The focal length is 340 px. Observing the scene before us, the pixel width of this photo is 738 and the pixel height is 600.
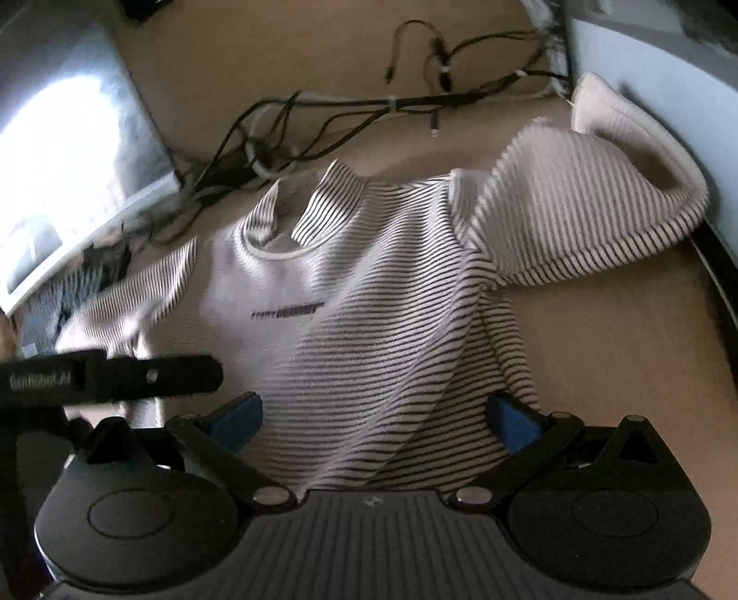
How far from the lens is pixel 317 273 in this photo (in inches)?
9.07

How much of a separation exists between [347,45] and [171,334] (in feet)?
1.150

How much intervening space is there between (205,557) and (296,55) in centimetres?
44.1

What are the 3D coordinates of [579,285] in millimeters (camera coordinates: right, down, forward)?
(115, -17, 168)

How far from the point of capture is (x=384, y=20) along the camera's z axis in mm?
272

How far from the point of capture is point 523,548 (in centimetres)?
4.0

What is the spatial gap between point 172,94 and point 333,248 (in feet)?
1.260

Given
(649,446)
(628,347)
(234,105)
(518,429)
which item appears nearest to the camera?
(649,446)

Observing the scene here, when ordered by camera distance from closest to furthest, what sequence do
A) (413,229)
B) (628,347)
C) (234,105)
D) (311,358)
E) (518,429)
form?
(518,429) → (628,347) → (311,358) → (413,229) → (234,105)

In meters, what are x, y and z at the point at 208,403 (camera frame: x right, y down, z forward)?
(-0.102, 0.054, 0.188)

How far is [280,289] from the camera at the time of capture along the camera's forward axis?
23.7cm

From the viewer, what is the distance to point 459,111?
33.9cm

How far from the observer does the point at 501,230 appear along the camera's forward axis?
0.154 m

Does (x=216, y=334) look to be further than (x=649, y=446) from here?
Yes

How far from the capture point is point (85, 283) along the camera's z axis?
32.4 centimetres

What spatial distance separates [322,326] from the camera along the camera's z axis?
0.201 m

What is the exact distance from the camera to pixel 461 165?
10.84 inches

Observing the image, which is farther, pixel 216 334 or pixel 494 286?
pixel 216 334

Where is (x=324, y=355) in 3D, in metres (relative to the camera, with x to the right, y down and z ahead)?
(-0.028, 0.022, 0.188)

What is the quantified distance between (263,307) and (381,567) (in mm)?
213

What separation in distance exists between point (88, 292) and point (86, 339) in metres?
0.082

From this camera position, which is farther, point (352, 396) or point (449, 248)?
point (449, 248)

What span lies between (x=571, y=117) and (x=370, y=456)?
1.249 feet
